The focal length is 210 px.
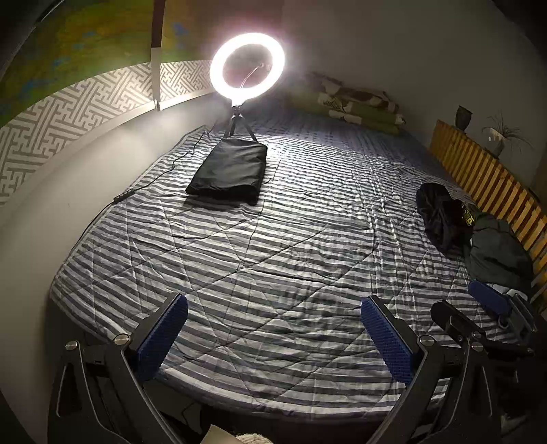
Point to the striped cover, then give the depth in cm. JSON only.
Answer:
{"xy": [291, 256], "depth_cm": 41.4}

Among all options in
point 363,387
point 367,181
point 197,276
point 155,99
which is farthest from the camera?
point 367,181

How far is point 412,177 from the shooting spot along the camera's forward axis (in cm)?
79.6

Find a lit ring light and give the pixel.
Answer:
[247,67]

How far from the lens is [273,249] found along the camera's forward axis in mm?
424

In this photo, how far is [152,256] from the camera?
377mm

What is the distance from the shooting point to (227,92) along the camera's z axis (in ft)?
2.06

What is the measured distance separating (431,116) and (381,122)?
601mm

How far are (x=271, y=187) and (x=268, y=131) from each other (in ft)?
1.93

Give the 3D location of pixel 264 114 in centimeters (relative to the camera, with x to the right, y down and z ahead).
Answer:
(-8.6, -82.1, 130.1)

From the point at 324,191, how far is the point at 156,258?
48.8cm

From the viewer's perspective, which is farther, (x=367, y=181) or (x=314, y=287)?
(x=367, y=181)

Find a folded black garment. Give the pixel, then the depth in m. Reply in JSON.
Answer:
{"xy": [231, 171], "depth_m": 0.557}

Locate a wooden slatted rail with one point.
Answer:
(485,178)

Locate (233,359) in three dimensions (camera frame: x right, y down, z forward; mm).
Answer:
(-63, 188, 259)

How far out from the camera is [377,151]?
3.214ft

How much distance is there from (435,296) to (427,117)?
179.5 cm

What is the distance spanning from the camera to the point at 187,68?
56.8 centimetres

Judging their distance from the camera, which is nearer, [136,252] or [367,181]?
[136,252]

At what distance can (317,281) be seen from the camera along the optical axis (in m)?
0.38

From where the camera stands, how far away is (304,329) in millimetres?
302

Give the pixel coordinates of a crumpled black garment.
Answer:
[441, 215]
